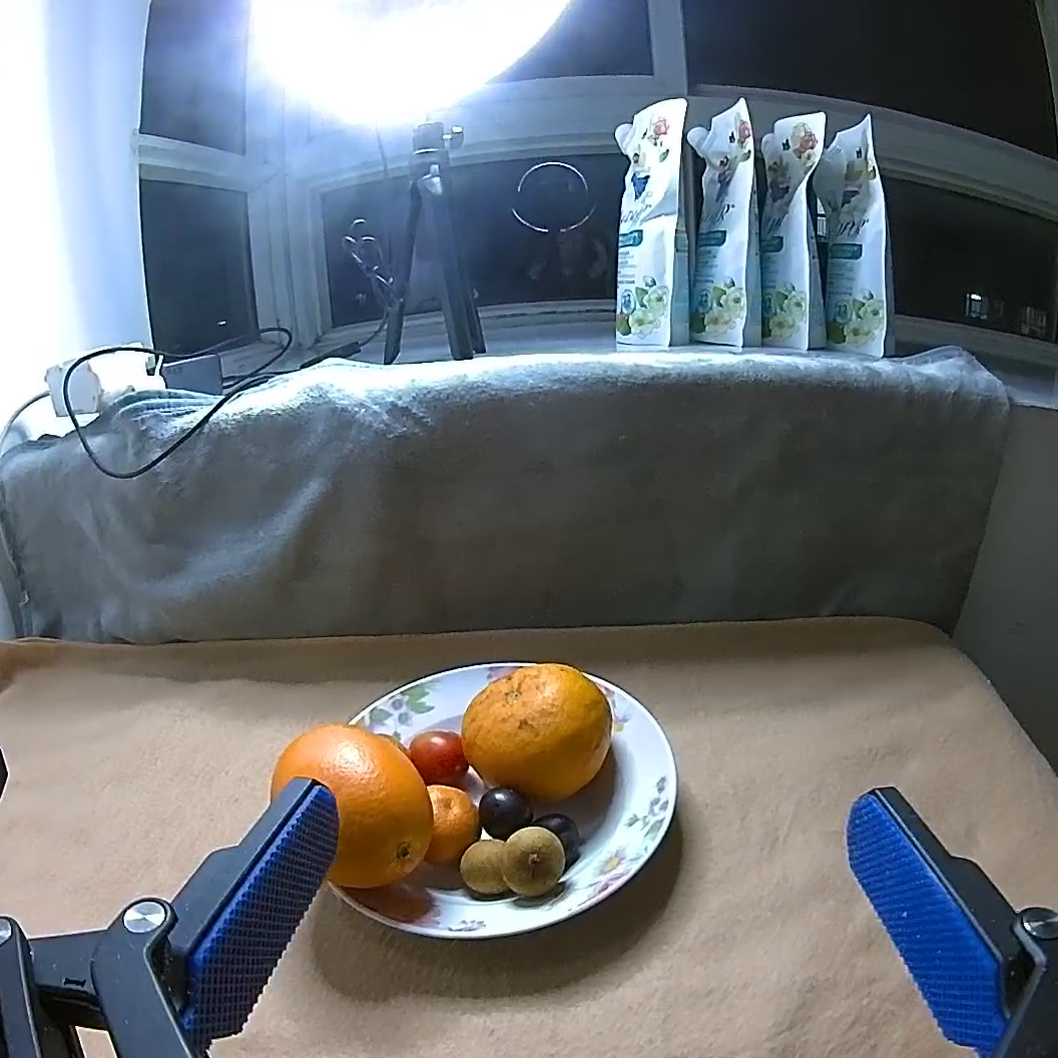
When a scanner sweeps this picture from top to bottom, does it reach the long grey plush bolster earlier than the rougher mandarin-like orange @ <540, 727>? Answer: yes
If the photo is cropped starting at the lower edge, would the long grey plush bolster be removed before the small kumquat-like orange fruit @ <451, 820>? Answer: no
